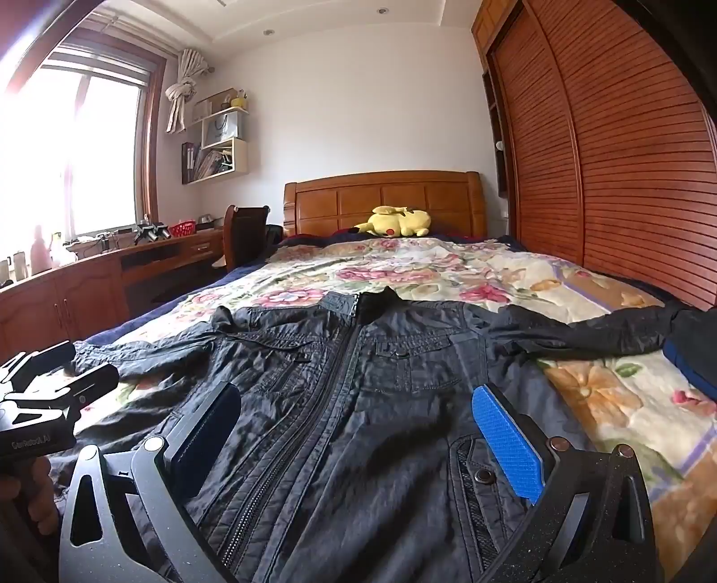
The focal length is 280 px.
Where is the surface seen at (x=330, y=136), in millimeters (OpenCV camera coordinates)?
(-179, -1239, 1809)

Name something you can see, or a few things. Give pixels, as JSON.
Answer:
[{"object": "jacket", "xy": [359, 381]}]

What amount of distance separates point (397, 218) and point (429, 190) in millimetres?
413

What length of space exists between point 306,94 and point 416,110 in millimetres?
860

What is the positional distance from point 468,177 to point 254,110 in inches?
69.97

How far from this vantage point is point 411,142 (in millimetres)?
1716

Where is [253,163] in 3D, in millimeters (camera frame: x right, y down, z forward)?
(-803, -1112, 1933)

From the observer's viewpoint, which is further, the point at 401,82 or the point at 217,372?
the point at 401,82

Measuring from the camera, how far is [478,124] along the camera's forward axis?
1.565 metres

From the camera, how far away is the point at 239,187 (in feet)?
6.547

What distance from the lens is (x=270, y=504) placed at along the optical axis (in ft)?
0.468

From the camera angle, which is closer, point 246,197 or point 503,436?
point 503,436

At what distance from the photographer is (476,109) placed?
60.33 inches

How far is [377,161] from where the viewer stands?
180.3cm

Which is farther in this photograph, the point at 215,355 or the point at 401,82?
the point at 401,82

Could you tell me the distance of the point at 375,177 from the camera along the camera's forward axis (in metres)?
1.808

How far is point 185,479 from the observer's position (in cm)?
5.8

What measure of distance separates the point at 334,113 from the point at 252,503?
223.1 centimetres
